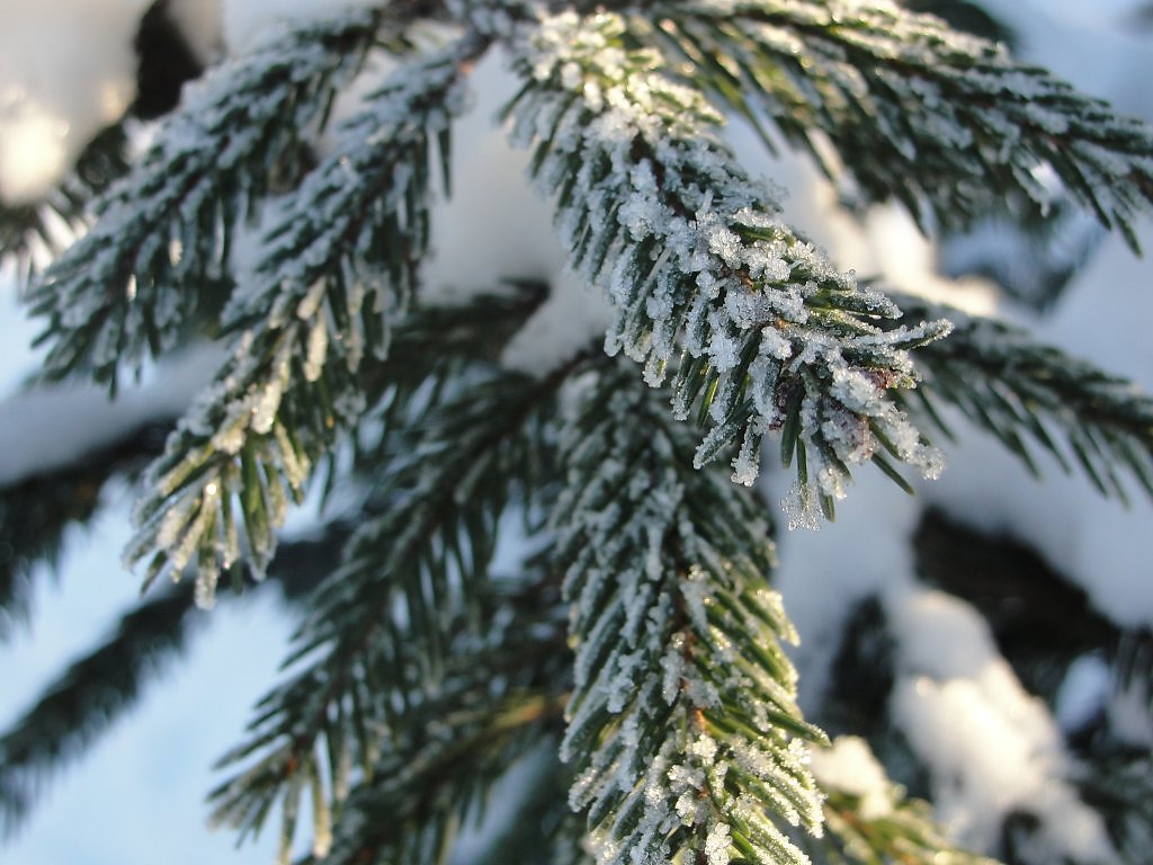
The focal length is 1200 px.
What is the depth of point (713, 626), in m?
0.178
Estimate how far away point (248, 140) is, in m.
0.209
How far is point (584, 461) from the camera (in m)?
0.208
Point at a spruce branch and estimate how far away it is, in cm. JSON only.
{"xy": [305, 333], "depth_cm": 19.6}
